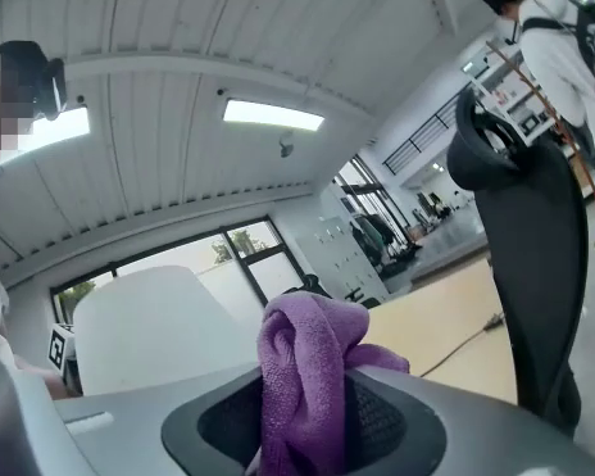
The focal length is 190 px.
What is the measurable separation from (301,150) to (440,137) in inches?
129.92

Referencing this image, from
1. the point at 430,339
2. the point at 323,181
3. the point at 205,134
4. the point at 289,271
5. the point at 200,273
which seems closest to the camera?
the point at 430,339

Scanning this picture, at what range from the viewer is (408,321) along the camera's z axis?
622mm

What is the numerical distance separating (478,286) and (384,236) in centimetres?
366.0

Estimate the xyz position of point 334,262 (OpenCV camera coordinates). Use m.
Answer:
(0.564, 0.369, 2.926)

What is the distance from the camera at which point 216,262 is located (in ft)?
9.212

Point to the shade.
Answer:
(154, 322)

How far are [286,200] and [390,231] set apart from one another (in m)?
2.278

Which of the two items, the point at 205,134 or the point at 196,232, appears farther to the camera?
the point at 196,232

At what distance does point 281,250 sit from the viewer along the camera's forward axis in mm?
3417

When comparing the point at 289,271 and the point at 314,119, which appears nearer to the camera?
the point at 314,119

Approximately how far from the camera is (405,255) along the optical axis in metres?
3.729

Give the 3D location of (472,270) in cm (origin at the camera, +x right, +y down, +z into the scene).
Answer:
(69.8, 10.5, 60.3)

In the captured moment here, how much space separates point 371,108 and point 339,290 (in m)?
2.992

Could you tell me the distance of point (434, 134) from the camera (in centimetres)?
366.2

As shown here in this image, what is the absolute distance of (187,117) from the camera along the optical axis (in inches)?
60.57

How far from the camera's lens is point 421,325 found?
536mm

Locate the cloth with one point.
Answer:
[301,393]

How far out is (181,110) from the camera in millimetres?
1451
